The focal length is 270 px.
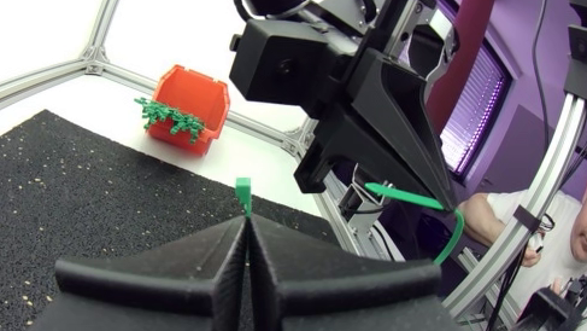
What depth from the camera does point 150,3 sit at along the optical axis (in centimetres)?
59.8

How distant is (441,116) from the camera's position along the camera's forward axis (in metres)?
2.243

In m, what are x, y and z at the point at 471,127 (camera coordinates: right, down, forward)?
(2.479, -0.458, 3.154)

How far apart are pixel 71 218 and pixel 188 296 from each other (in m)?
0.288

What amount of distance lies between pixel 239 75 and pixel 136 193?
25.9 cm

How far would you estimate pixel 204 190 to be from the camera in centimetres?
41.3

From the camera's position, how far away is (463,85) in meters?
2.126

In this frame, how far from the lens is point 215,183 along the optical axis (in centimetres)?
45.0

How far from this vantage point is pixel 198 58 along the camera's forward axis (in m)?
0.711

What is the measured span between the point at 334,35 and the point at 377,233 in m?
0.487

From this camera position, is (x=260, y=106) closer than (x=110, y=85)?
No

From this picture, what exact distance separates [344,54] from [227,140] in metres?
0.561

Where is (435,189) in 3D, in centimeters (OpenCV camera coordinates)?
(6.9, 1.2, 11.9)

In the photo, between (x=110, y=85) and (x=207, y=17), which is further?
(x=207, y=17)

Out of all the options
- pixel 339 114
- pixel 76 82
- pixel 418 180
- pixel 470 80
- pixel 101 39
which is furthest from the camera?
pixel 470 80

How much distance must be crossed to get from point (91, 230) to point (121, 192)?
8.3 cm

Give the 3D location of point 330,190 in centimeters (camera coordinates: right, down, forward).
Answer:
(8.7, 5.7, 62.5)

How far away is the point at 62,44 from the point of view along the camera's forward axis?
439 mm

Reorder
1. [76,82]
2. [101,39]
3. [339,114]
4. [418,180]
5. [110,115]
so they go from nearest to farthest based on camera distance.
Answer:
[418,180] < [339,114] < [110,115] < [76,82] < [101,39]

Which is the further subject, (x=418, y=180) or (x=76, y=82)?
(x=76, y=82)

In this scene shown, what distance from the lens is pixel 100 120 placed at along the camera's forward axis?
1.423ft

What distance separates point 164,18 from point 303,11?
0.653 meters

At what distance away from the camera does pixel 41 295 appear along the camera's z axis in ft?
0.439
